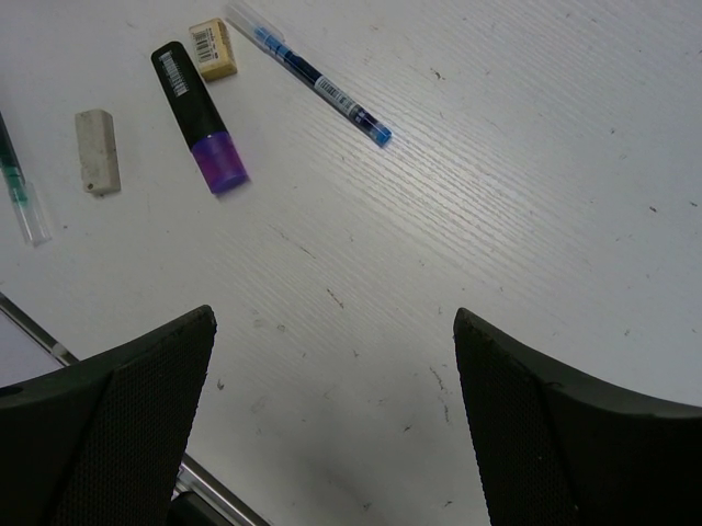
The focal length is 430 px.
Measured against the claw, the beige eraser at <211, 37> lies left.
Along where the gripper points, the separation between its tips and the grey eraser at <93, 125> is 6.8 inches.
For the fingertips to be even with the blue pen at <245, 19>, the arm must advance 8.9 inches.
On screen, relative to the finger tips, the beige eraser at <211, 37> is higher.
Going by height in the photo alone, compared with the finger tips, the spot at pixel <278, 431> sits lower.
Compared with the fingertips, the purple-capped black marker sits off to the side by 3.3 inches to the left.
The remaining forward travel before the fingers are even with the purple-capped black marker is 6.0 inches.
